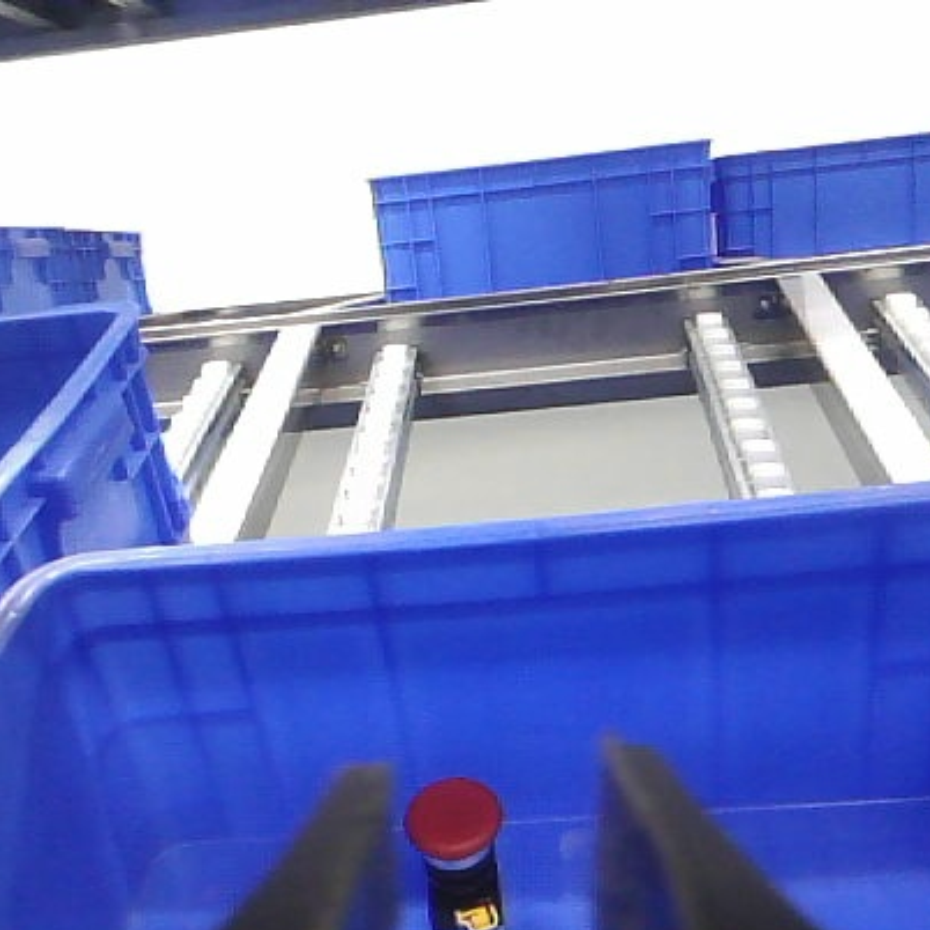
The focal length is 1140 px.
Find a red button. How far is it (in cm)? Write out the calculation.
Pixel: (456, 815)
Endpoints: (406, 818), (500, 818)
Span in the image = 500 − 406 = 94 px
Actual span ≈ 3.7 cm
Depth = focal length × actual span / span in the image = 1140 × 3.7 / 94 = 44.9 cm
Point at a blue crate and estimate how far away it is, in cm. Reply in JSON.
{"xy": [799, 202], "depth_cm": 181.4}
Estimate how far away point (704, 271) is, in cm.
114.4
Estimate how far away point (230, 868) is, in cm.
53.4
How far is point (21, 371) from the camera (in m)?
0.785
